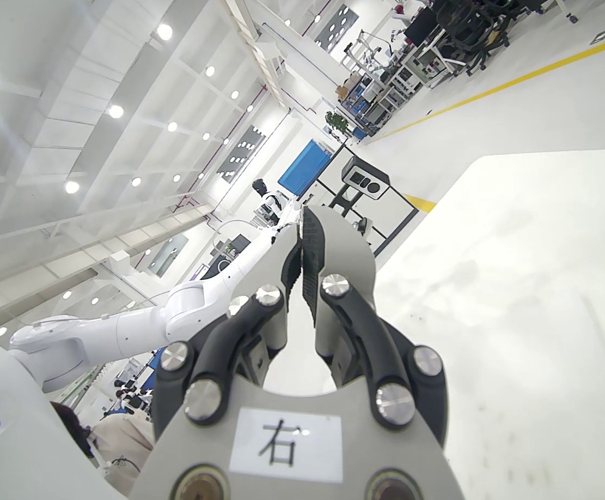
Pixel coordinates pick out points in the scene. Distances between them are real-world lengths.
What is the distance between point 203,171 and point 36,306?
4028 mm

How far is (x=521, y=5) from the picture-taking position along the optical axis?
262.2 cm

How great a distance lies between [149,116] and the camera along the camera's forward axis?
373.5cm

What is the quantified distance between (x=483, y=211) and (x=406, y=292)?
0.632 ft

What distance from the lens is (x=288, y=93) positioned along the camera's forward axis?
18.982ft

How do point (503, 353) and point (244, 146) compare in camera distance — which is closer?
point (503, 353)

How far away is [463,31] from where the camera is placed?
9.750ft

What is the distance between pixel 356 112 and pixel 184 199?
171.88 inches

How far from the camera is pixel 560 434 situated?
212 millimetres

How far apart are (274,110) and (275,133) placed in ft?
1.922

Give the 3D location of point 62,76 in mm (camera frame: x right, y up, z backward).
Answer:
(-2496, 1779, -2261)

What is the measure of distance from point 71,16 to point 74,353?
3.296 meters

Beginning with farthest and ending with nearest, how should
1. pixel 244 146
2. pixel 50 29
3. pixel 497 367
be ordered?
pixel 244 146 → pixel 50 29 → pixel 497 367

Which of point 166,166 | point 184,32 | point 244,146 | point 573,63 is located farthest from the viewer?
point 244,146

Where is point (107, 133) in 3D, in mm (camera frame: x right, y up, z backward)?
(-2700, 1596, -3251)

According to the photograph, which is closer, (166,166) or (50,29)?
(50,29)

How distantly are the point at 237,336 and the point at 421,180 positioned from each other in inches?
113.20

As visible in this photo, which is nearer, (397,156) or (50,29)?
(50,29)

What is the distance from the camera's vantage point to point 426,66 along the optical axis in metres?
3.774

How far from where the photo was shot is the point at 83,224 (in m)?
4.065

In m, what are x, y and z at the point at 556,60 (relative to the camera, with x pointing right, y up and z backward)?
(1.931, 1.414, -1.757)

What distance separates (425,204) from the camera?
7.337 ft

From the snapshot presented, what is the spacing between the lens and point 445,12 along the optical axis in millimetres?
2843
